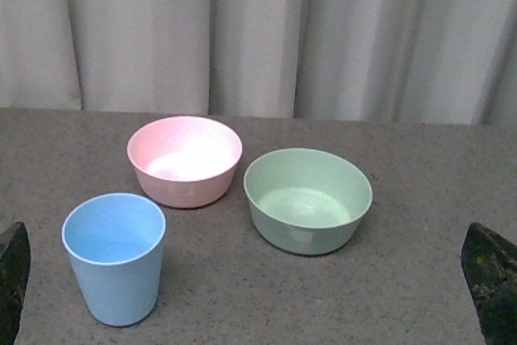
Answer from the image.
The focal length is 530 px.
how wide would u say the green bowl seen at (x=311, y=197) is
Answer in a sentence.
Side to side, the width of the green bowl seen at (x=311, y=197) is about 11.6 cm.
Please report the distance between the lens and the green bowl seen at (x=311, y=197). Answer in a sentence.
The z-distance from the camera to the green bowl seen at (x=311, y=197) is 54.6 cm.
